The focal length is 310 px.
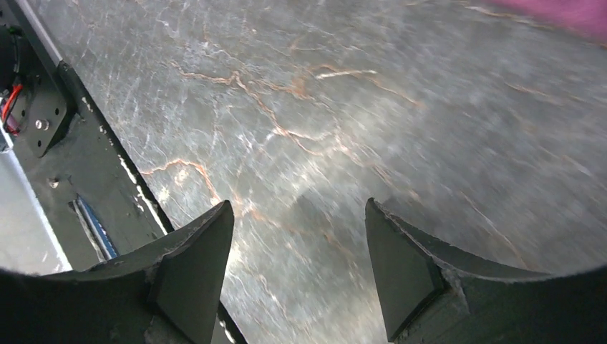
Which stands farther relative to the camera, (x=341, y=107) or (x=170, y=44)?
(x=170, y=44)

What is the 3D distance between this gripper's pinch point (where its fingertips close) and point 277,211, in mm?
40

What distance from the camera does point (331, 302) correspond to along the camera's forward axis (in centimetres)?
17.3

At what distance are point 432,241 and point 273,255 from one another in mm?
113

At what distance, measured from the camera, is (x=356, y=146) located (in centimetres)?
16.4

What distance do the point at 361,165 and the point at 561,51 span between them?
9.6 cm

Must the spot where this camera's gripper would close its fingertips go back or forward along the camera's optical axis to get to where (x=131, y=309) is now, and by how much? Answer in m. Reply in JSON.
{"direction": "back", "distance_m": 0.088}

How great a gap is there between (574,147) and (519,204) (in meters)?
0.030

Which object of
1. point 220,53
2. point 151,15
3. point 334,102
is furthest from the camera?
point 151,15

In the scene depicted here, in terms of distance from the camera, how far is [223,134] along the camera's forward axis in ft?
0.665

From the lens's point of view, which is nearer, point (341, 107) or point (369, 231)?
point (369, 231)

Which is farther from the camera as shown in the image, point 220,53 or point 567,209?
point 220,53

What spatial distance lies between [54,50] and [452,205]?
1.171 ft

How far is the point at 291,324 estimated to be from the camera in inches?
7.25

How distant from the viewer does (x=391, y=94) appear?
0.511 ft

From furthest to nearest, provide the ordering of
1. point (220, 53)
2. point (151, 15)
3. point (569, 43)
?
point (151, 15) → point (220, 53) → point (569, 43)

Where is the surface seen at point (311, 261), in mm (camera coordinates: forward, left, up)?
(177, -6, -51)

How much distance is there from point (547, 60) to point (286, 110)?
124 mm

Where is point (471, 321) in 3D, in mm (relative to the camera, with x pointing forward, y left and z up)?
(59, -32, -28)

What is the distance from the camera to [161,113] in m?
0.227

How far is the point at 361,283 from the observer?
16.5 cm

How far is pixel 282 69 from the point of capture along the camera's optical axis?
182 millimetres

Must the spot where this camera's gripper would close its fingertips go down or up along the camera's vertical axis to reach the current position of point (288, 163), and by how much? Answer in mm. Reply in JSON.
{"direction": "up", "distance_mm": 23}

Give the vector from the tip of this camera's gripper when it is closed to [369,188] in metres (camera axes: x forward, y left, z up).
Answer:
(0.012, -0.037, 0.009)

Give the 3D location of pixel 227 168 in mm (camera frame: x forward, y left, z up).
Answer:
(202, 48, 3)

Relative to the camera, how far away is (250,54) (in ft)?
0.629

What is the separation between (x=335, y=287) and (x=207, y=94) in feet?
0.481
